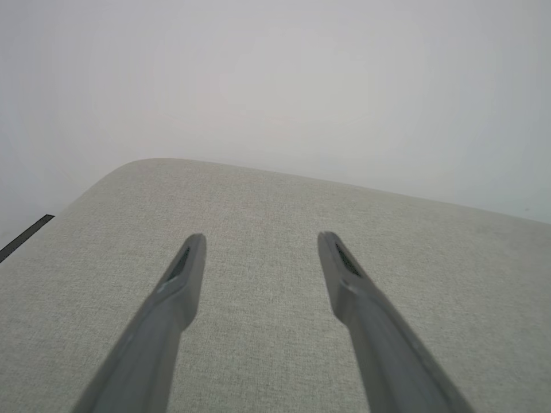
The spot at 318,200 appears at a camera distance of 0.38 m.
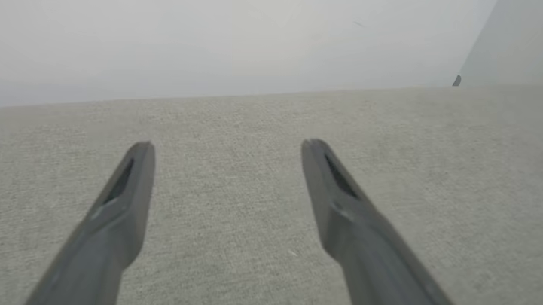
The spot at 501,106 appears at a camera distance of 0.36 m.
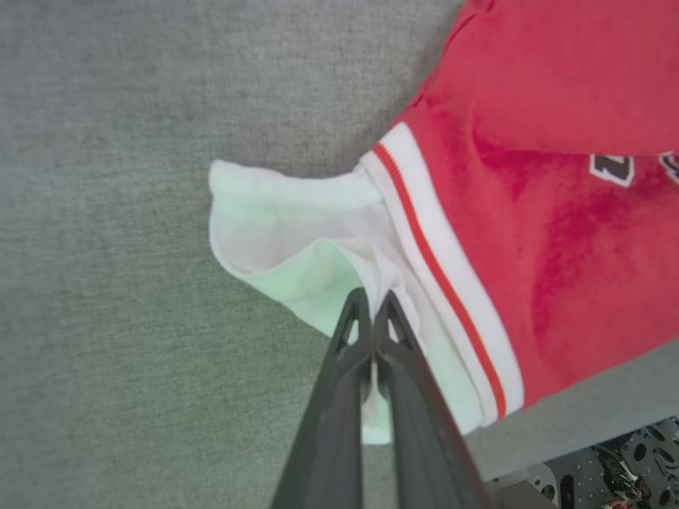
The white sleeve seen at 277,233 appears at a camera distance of 0.11 m.
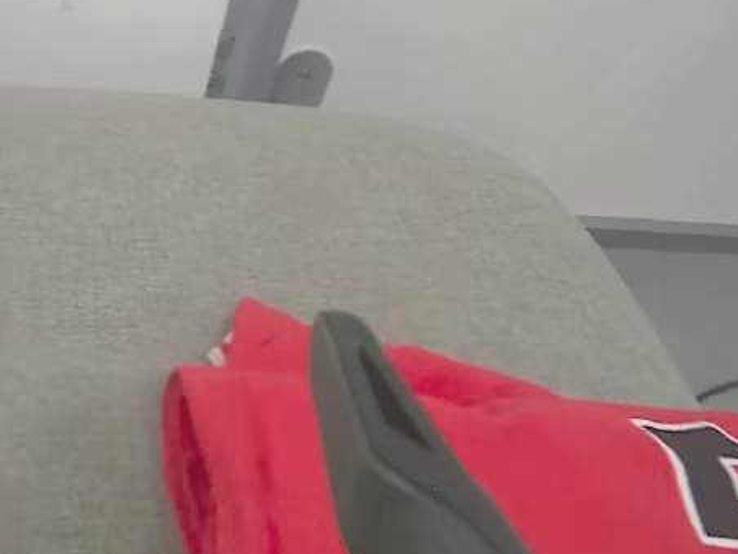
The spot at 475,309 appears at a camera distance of 0.33 m.
